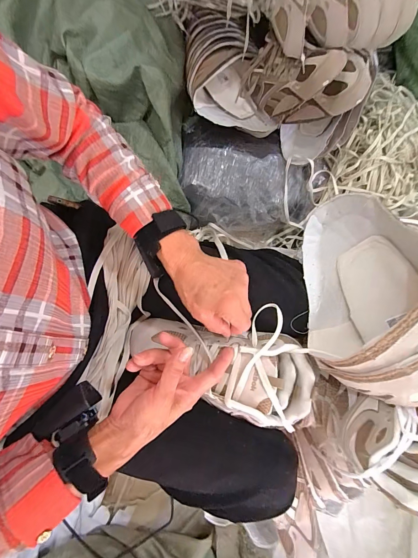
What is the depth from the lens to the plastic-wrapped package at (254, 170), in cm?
72.5
